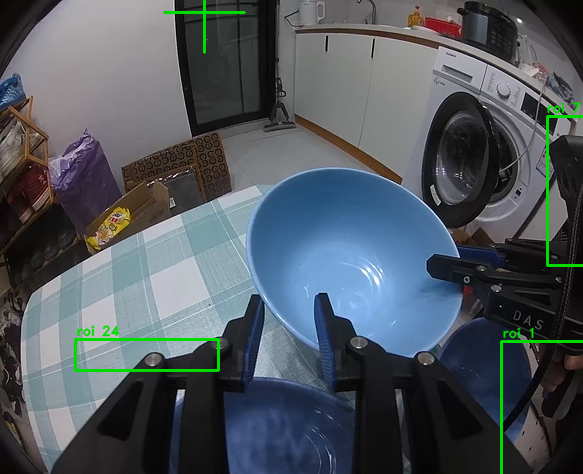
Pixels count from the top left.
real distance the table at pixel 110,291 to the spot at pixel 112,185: 69.1 cm
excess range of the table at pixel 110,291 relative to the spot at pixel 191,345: 3.5 cm
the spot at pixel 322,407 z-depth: 12.8 cm
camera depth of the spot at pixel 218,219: 35.5 cm
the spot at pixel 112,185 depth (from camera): 68.3 cm
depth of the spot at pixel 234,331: 8.9 cm
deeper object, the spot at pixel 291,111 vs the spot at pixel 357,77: The spot at pixel 291,111
